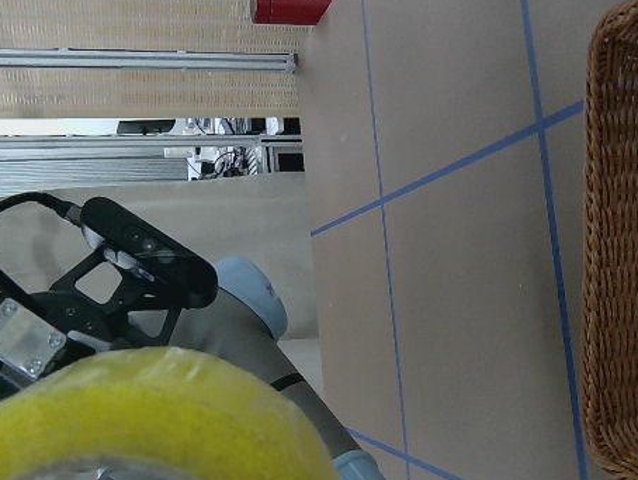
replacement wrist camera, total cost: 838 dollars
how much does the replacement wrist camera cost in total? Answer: 838 dollars
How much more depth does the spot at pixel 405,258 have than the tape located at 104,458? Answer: 34.6 inches
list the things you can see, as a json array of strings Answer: ["brown wicker basket", "blue lines on a tan surface", "grey robot arm with light blue caps", "black camera with a cable", "blurry yellow rounded object", "red object", "metal rails", "woven tan panel"]
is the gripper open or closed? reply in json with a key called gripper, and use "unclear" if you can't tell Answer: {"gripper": "unclear"}
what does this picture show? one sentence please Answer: a robot's wrist camera view of a tan surface marked with blue lines, with a brown wicker basket at the right edge, part of a robot arm with a black camera on the left, and a blurry yellow rounded thing up close at the bottom.
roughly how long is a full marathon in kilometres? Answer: about 42 km
